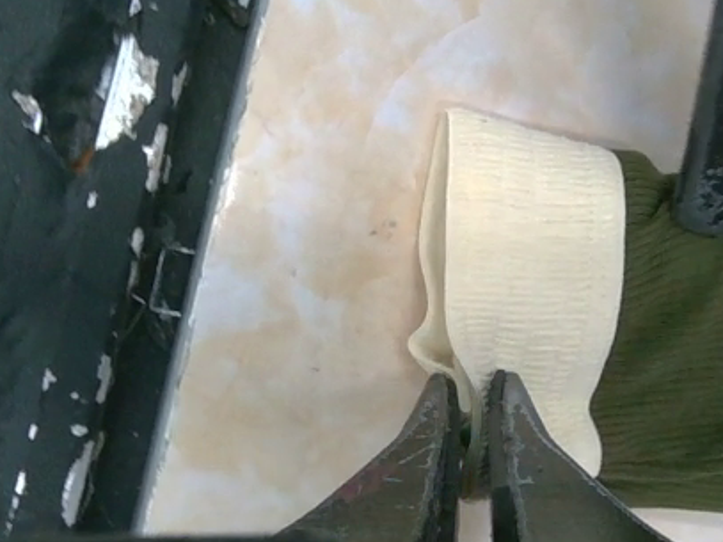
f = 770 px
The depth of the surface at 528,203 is 15.1 cm.
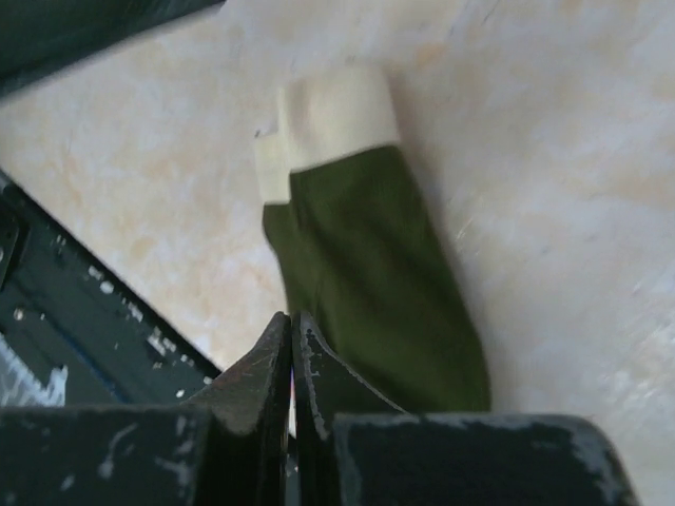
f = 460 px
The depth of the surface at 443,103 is 21.7 cm.
